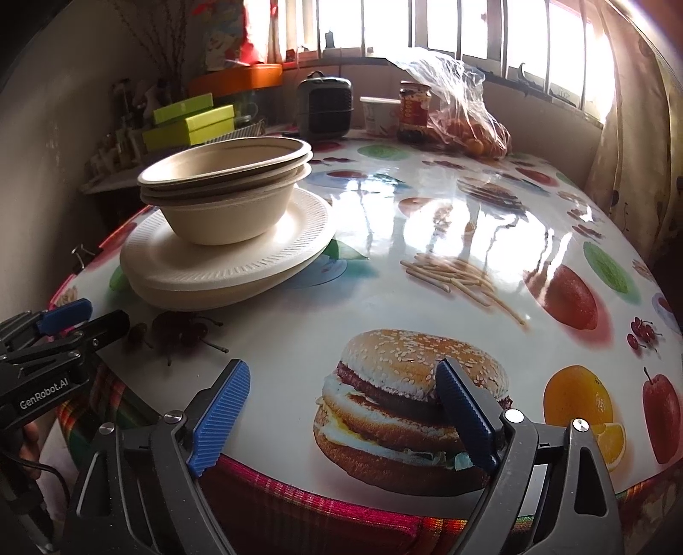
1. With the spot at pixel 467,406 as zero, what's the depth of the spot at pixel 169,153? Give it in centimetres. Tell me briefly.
About 41.2 cm.
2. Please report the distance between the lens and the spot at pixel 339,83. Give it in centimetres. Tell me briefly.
Approximately 39.4 cm.
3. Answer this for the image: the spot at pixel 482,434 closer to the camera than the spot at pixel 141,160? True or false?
true
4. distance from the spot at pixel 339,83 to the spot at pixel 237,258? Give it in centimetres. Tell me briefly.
My estimate is 45.1 cm.
